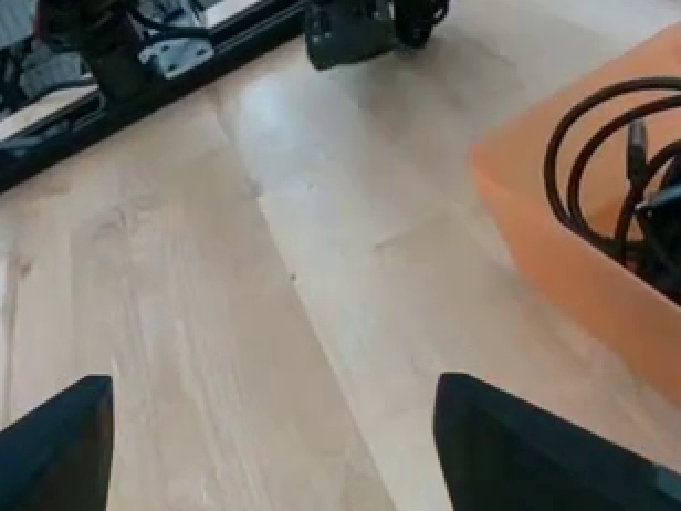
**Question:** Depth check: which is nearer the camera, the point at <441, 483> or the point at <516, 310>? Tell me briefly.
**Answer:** The point at <441, 483> is closer.

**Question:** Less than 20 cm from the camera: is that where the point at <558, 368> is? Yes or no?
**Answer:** no

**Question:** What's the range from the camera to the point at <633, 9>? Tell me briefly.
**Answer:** Around 49.8 cm.

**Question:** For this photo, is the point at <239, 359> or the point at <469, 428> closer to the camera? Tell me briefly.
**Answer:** the point at <469, 428>

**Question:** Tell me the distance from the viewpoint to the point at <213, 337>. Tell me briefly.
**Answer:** About 39.5 cm.

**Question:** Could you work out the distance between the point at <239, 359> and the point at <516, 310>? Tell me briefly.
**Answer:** 13.8 cm

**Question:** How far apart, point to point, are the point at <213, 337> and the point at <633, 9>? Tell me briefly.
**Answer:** Best guess: 33.8 cm.

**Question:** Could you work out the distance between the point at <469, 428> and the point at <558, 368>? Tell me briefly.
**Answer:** Close to 23.0 cm.

